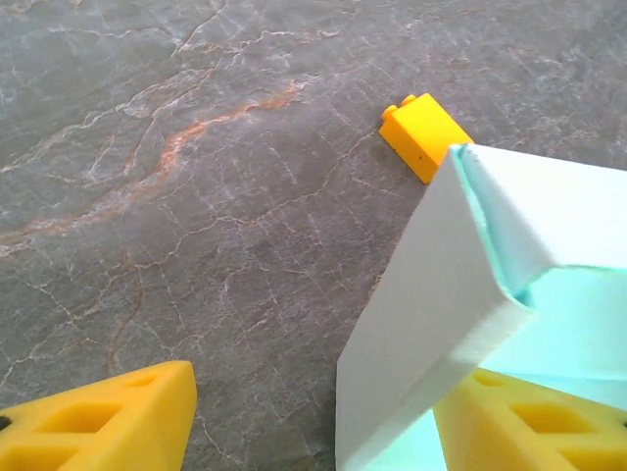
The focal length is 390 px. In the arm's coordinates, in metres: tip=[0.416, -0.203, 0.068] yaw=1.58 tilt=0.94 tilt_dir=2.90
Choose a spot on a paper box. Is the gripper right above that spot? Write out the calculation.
Paper box: at (504, 280)
Where the gripper would land: (268, 392)
Gap right in the image: about 0.015 m
Gap up in the image: about 0.010 m
Image right, in the arm's axes = (cos(yaw), sin(yaw)) = (cos(1.58), sin(1.58)) = (-0.009, 1.000)
Image up, in the arm's axes = (-sin(yaw), cos(yaw)) = (-1.000, -0.009)
Move = gap right * image right + gap up * image up = 0.015 * (-0.009, 1.000) + 0.010 * (-1.000, -0.009) = (-0.010, 0.015) m
Goal = tip + move = (0.416, -0.203) + (-0.010, 0.015) = (0.406, -0.188) m
Length of the move = sqrt((-0.010)^2 + 0.015^2) = 0.018 m
Lined up (within 0.02 m)? 0.018 < 0.02, so yes
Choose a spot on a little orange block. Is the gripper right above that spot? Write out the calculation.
Little orange block: at (418, 130)
Where the gripper would land: (268, 392)
Gap right in the image: about 0.068 m
Gap up in the image: about 0.122 m
Image right, in the arm's axes = (cos(yaw), sin(yaw)) = (cos(1.58), sin(1.58)) = (-0.009, 1.000)
Image up, in the arm's axes = (-sin(yaw), cos(yaw)) = (-1.000, -0.009)
Move = gap right * image right + gap up * image up = 0.068 * (-0.009, 1.000) + 0.122 * (-1.000, -0.009) = (-0.123, 0.067) m
Goal = tip + move = (0.416, -0.203) + (-0.123, 0.067) = (0.293, -0.136) m
Length of the move = sqrt((-0.123)^2 + 0.067^2) = 0.140 m
Lined up (within 0.02 m)? 0.140 >= 0.02, so no
